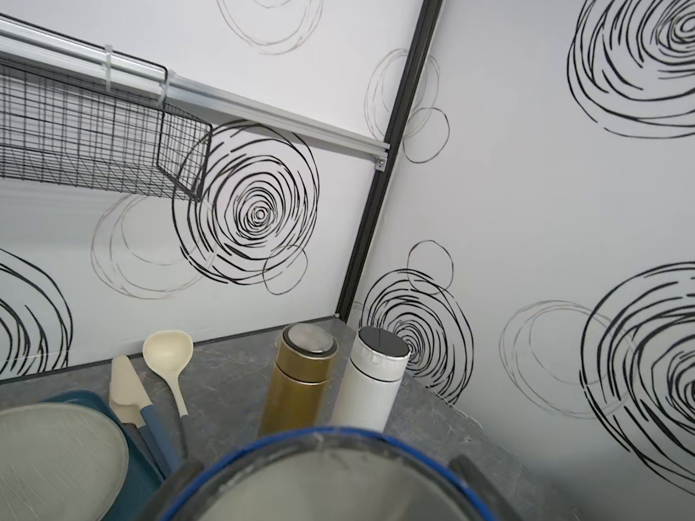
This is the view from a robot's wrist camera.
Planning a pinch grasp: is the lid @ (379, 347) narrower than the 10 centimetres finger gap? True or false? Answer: true
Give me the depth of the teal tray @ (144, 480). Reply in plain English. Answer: Somewhere near 41.8 centimetres.
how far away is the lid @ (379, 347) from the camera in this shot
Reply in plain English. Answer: Maybe 38.5 centimetres.
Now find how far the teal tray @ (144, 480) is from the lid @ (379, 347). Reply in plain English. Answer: Roughly 31.2 centimetres in a straight line.
